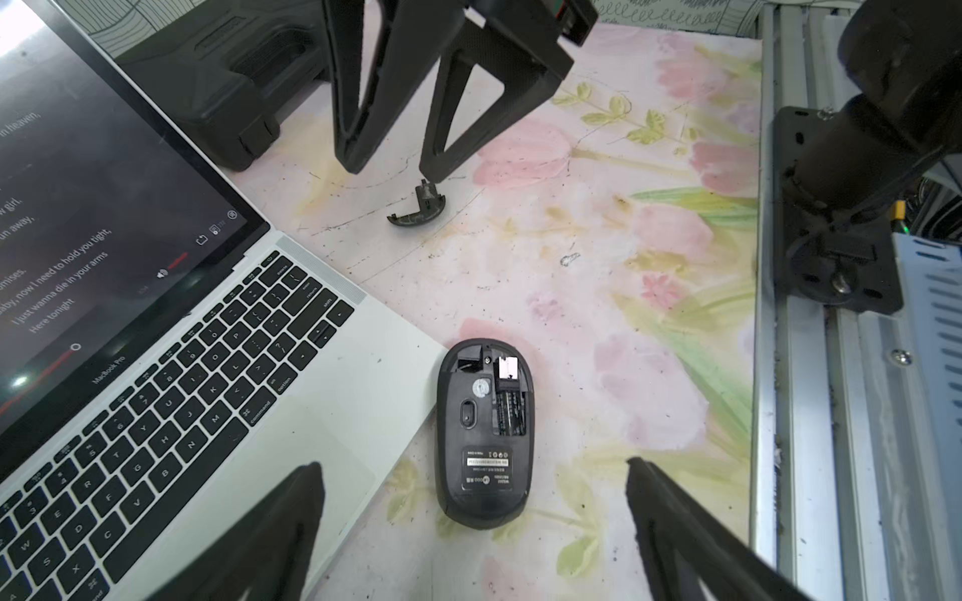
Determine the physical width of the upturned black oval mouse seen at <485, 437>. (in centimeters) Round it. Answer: 6 cm
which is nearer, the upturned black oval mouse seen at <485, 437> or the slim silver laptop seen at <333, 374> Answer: The upturned black oval mouse
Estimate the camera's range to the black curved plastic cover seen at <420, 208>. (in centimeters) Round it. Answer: 31 cm
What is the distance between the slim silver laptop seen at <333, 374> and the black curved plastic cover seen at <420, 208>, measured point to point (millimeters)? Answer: 156 mm
